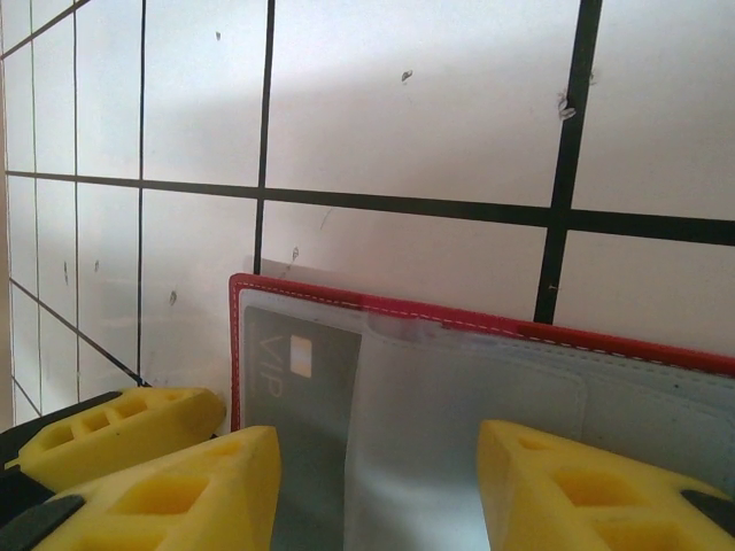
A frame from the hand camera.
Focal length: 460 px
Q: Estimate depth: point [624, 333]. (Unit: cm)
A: The depth is 8.2 centimetres.
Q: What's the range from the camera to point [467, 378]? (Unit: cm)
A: Roughly 10.0 centimetres from the viewpoint.
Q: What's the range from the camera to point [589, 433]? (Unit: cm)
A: 8.5 centimetres, roughly.
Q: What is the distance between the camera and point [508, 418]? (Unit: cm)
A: I'd say 9.5 centimetres.
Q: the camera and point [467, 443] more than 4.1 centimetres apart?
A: yes
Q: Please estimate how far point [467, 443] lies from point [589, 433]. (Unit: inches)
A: My estimate is 1.0 inches.
